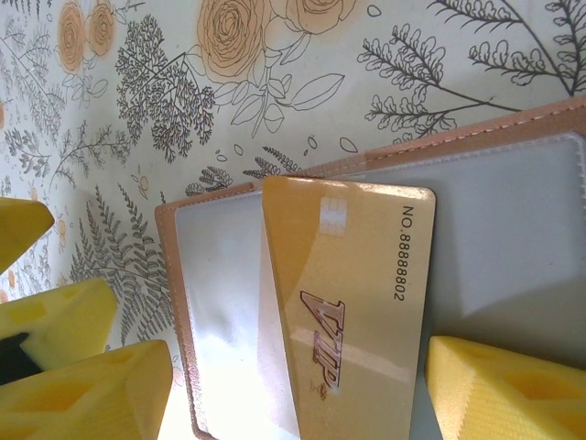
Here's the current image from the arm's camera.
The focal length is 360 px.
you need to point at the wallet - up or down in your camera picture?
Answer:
up
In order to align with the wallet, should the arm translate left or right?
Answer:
right
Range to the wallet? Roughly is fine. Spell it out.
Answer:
eight centimetres
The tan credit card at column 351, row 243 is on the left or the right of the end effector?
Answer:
right
